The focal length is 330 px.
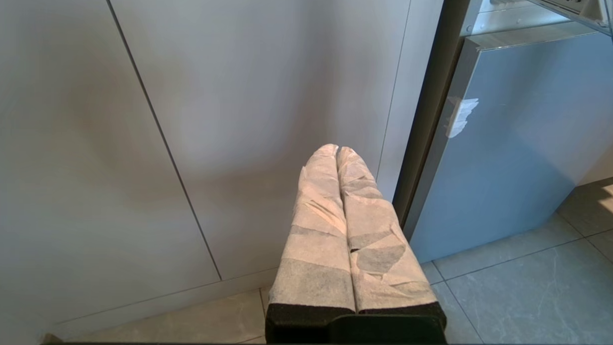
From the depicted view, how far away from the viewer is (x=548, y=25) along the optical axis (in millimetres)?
647

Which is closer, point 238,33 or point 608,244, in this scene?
point 238,33

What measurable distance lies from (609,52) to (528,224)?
68.4 centimetres

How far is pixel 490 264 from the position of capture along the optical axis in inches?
45.17

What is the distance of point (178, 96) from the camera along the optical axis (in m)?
0.548

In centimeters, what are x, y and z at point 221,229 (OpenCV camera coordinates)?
(-21.4, 13.9, 81.4)

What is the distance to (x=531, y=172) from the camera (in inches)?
36.25

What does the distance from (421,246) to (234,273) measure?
58.2 cm

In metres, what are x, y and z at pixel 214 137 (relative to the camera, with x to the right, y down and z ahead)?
(-0.177, -0.066, 0.625)

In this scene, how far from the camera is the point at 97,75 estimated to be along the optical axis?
485 mm

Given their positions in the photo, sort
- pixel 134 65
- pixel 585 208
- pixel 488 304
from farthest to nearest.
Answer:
1. pixel 585 208
2. pixel 488 304
3. pixel 134 65

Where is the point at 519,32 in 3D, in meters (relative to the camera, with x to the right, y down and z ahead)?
(0.404, -0.267, 0.630)

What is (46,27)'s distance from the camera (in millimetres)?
425

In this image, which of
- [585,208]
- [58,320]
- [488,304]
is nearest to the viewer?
[58,320]

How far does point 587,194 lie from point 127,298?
172.2cm

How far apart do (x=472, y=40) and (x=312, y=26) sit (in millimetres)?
302

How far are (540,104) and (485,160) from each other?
16.4cm

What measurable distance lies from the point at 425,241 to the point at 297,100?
65.3 cm

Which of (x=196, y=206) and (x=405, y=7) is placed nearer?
(x=405, y=7)

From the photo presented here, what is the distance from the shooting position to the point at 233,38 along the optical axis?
509 mm

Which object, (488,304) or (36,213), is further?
(488,304)

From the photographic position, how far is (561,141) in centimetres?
85.5

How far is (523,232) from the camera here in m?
1.235
